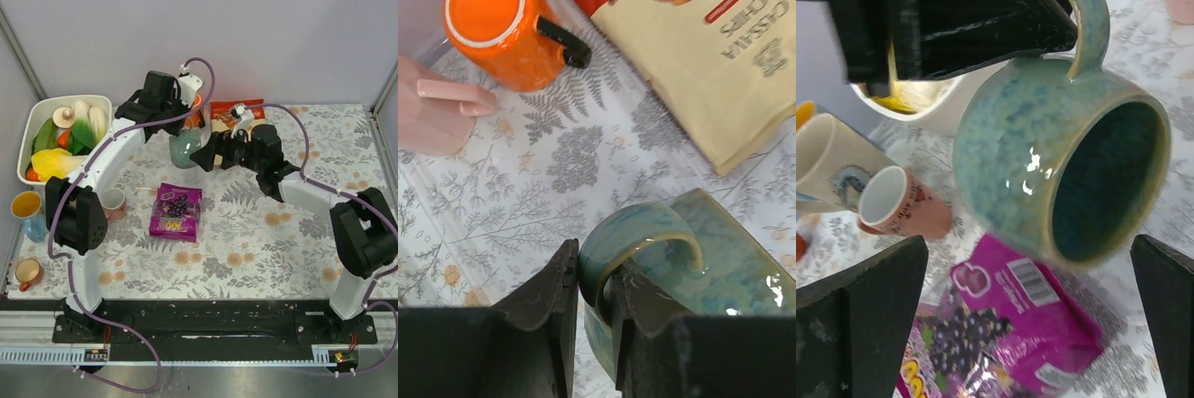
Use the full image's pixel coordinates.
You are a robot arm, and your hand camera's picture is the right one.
- How far is it, along the gripper's heading, from the fingertips to the mug at (1033, 151)?
- Around 2.7 centimeters
- Is the mug at (1033, 151) on the gripper's line, within 4 centimeters? (Y/N)
- Y
